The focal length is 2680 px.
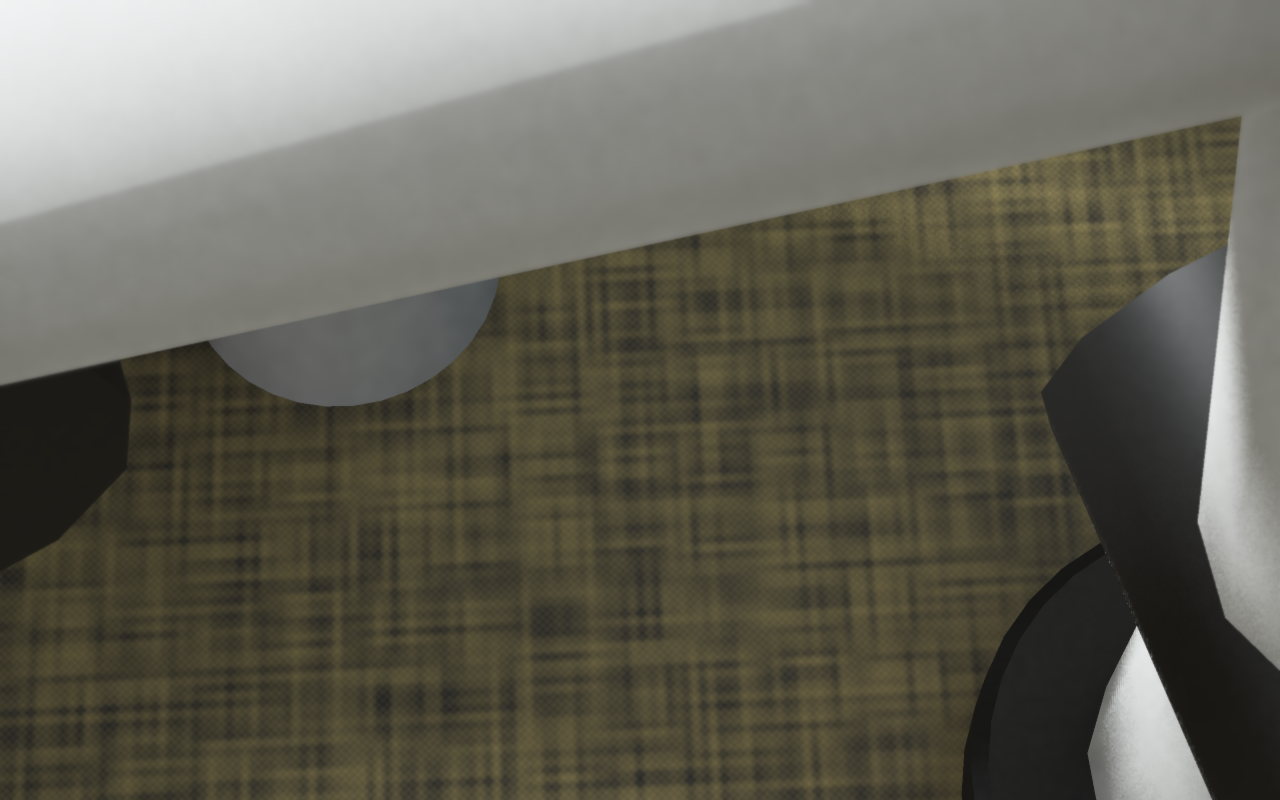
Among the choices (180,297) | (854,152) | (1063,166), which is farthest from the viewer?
(1063,166)

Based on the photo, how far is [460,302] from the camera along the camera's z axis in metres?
0.727

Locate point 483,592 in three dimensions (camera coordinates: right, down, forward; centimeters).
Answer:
(-4.2, 5.2, 72.6)

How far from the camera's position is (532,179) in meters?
0.271

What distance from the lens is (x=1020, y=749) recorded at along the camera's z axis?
2.198ft

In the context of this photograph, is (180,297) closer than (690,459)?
Yes

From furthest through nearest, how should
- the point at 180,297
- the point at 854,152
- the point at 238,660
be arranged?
1. the point at 238,660
2. the point at 180,297
3. the point at 854,152

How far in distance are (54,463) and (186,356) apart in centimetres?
36.6

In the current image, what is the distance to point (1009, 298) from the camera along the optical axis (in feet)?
2.476

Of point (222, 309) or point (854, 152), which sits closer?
point (854, 152)

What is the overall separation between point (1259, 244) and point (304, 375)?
1.387 ft

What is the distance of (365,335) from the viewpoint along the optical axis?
706 mm

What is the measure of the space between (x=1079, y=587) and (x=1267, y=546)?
0.260 meters

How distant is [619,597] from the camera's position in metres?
0.724

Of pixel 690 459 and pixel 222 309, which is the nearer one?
pixel 222 309

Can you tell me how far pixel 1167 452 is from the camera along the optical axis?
1.635 ft

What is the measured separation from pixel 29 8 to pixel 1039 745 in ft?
1.433

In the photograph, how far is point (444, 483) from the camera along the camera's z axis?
2.420 feet

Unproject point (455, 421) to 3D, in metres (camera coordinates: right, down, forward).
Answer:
(-0.051, 0.006, 0.744)

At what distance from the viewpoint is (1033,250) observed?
0.760 metres

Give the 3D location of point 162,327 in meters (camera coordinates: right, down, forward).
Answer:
(-0.058, -0.009, 0.324)

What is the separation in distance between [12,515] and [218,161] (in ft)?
0.446

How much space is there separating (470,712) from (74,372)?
35.9cm
